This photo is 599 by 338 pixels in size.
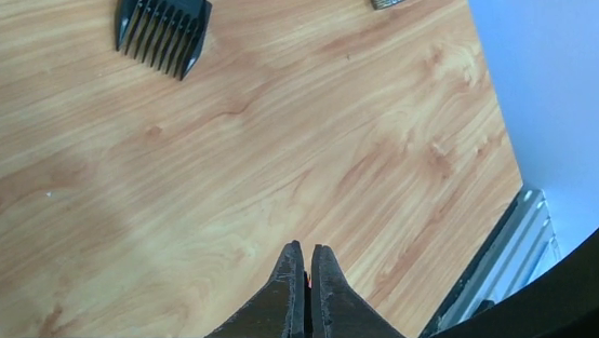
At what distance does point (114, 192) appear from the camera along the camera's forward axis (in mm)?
244

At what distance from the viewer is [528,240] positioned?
22.78 inches

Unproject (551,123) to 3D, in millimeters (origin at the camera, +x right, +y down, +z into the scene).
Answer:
(307, -55, 562)

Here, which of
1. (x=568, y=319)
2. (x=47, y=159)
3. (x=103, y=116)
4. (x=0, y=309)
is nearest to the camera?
(x=568, y=319)

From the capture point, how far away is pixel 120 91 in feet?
0.830

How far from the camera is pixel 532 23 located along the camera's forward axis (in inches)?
20.64

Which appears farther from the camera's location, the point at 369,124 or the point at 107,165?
the point at 369,124

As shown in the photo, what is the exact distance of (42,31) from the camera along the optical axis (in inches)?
9.07

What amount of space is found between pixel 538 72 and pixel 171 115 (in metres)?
0.453

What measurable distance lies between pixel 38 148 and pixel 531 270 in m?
0.565

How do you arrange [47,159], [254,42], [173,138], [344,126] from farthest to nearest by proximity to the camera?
[344,126], [254,42], [173,138], [47,159]

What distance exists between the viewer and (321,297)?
9.6cm

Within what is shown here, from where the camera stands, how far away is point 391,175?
0.403 meters

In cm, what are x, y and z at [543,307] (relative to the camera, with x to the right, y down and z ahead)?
(5.9, 3.4, 10.9)

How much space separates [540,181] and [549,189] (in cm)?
1.7

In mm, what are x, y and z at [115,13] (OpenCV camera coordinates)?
(-97, -82, 255)

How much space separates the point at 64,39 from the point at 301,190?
16.9 centimetres

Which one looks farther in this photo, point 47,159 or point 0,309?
point 47,159

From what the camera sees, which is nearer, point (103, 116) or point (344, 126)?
point (103, 116)

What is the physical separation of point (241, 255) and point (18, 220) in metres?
0.124

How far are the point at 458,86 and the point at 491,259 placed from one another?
0.196m

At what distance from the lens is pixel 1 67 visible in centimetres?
21.7

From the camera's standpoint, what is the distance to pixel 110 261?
0.239 meters
